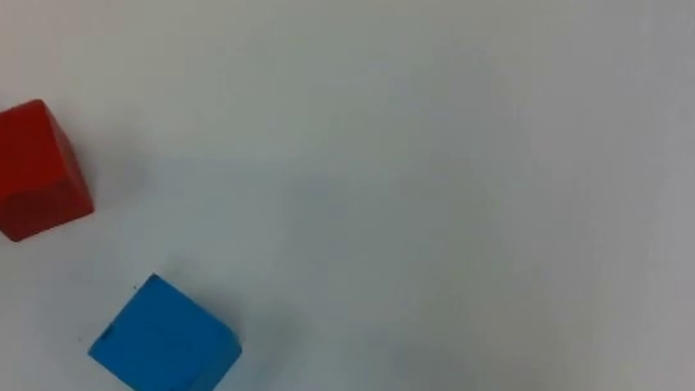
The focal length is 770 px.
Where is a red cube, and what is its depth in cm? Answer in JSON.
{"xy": [27, 184], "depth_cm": 40.0}
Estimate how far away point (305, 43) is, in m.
0.48
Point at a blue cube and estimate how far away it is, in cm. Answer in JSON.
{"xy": [166, 348], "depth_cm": 36.9}
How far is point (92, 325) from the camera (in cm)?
42.6
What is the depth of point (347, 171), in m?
0.45
